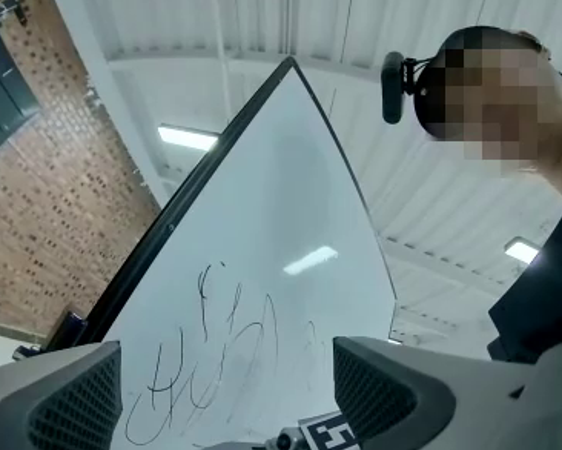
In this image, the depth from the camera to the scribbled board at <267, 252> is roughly 0.3 m.
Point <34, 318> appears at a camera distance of 1.5 m.
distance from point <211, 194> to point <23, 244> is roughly 2.4 m
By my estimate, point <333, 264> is 0.5 m from the camera.
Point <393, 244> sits 2.9 m from the camera.
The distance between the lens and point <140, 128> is 2.4 m.
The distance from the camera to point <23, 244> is 1.3 m.
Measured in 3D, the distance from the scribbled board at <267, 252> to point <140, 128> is 3.0 m.
